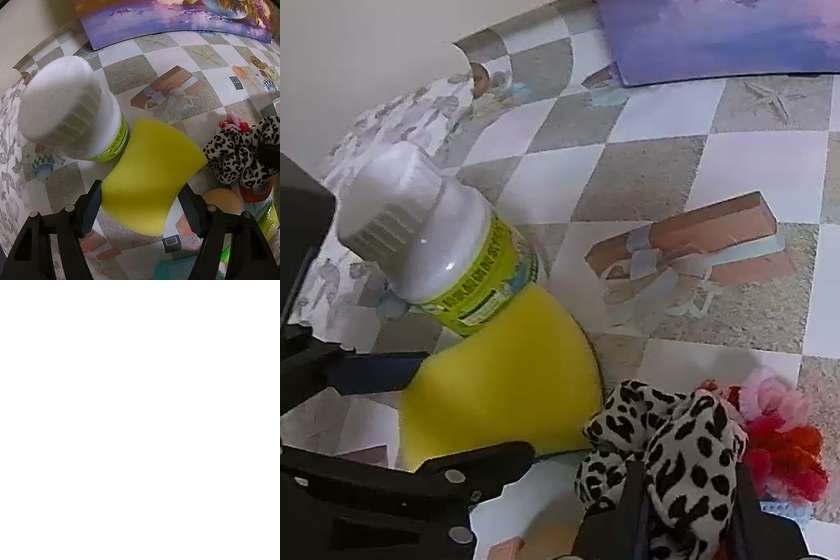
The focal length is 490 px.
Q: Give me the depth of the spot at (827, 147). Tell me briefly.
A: The spot at (827, 147) is at a depth of 20.8 centimetres.
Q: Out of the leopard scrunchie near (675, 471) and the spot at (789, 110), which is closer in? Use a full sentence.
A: Out of the leopard scrunchie near (675, 471) and the spot at (789, 110), closest to the camera is the leopard scrunchie near (675, 471).
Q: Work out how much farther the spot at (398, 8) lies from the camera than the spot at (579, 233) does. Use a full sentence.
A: The spot at (398, 8) is more remote from the camera than the spot at (579, 233) by 20.9 centimetres.
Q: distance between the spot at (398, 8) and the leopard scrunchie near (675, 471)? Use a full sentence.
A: The distance from the spot at (398, 8) to the leopard scrunchie near (675, 471) is 56.0 centimetres.
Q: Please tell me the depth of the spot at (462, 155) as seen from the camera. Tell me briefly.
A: The spot at (462, 155) sits 38.3 centimetres from the camera.
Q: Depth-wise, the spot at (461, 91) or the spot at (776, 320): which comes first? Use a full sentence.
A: Looking at the spot at (461, 91) and the spot at (776, 320), what sits nearer the lens is the spot at (776, 320).
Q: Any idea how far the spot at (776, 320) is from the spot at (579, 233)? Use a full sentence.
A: The spot at (776, 320) and the spot at (579, 233) sit about 12.0 centimetres from each other.
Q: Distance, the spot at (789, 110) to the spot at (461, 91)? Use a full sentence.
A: The spot at (789, 110) and the spot at (461, 91) are 34.0 centimetres apart.
